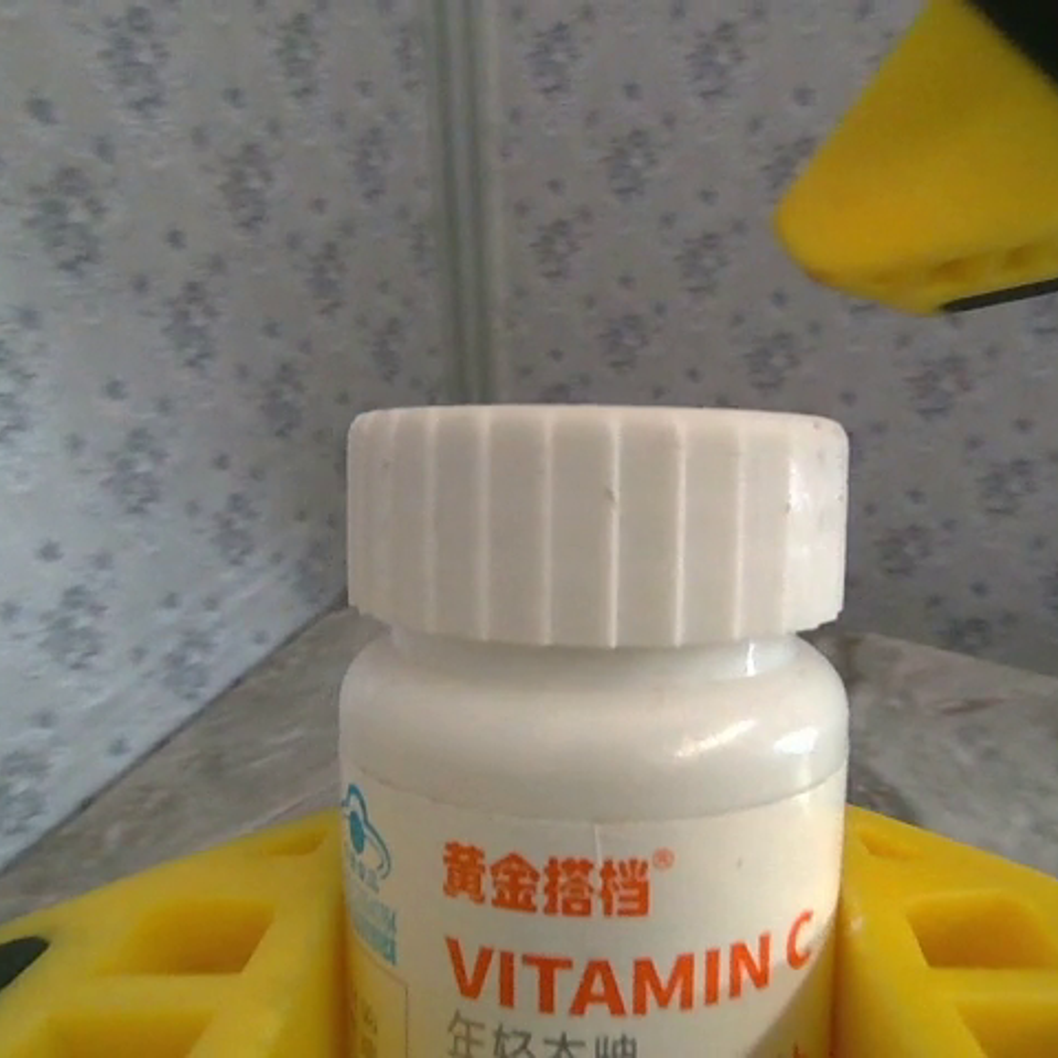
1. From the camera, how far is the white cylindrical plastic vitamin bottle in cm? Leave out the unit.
5.6
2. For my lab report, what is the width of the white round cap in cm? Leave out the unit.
1.5
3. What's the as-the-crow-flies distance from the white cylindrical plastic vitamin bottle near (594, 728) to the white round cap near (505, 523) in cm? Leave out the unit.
1.4
